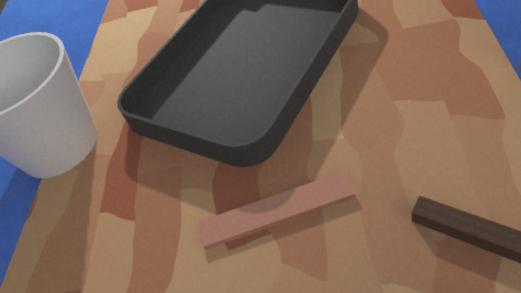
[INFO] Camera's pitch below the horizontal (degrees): 49 deg
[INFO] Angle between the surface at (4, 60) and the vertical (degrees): 11 deg
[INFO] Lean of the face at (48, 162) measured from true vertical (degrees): 10 deg
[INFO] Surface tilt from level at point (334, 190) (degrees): 0 deg
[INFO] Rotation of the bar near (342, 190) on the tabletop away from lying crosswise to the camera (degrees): 15 deg
